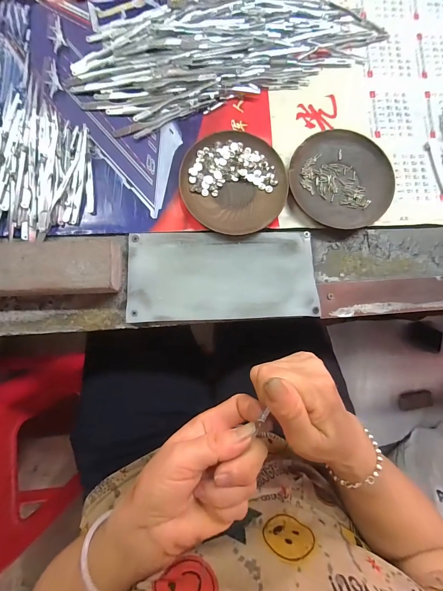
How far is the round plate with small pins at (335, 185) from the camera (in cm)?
31.6
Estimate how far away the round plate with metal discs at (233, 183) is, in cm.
30.7
